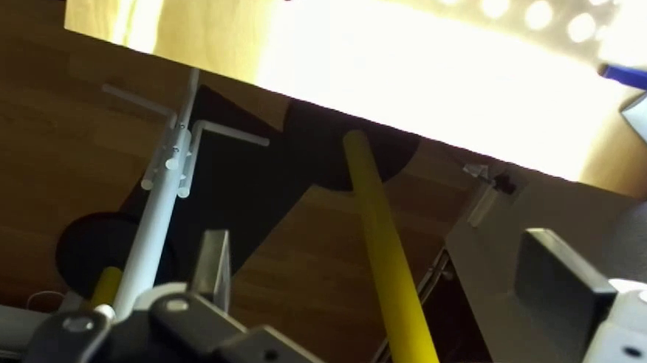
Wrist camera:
Estimate how far from the lens the spot at (631, 51) is.
A) 55 centimeters
B) 26 centimeters

A)

does the spot at (292, 260) sit further than 79 centimeters away from the lens
A) Yes
B) No

A)

Distance from camera: which is greater, the spot at (189, 108) or the spot at (490, 36)?
A) the spot at (490, 36)
B) the spot at (189, 108)

B)

